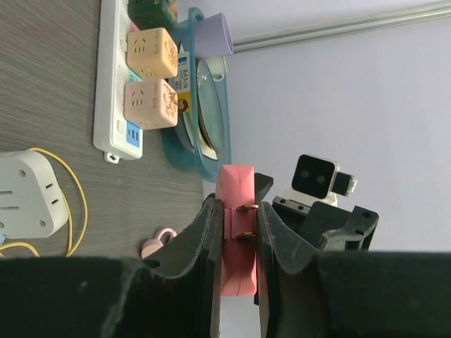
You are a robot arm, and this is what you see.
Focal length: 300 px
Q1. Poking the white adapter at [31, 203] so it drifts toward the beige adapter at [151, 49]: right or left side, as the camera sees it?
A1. Left.

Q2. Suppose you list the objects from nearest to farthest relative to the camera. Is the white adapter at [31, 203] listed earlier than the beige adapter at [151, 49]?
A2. Yes.

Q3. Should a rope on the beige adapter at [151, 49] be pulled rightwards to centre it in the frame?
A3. Yes.

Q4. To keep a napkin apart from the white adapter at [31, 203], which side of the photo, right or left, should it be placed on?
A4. Right.

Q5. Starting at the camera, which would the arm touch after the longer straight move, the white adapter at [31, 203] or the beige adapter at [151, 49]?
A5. The beige adapter.

